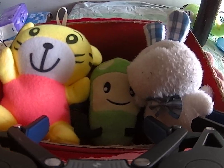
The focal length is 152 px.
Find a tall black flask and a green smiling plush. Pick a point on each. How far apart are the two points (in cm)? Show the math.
Tall black flask: pixel (210, 12), depth ≈ 30.2 cm
Green smiling plush: pixel (114, 99), depth ≈ 17.9 cm
Offset in the image plane ≈ 35.7 cm
Depth offset = 30.2 - 17.9 = 12.3 cm
Total distance = √(offset in the image plane² + depth offset²) = √(35.7² + 12.3²) = 37.8 cm
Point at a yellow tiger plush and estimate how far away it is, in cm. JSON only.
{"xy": [40, 71], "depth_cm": 16.9}
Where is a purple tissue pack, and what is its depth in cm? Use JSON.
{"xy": [14, 18], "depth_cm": 42.7}
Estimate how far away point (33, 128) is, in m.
0.103
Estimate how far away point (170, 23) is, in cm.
16.9
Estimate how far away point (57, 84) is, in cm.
17.8
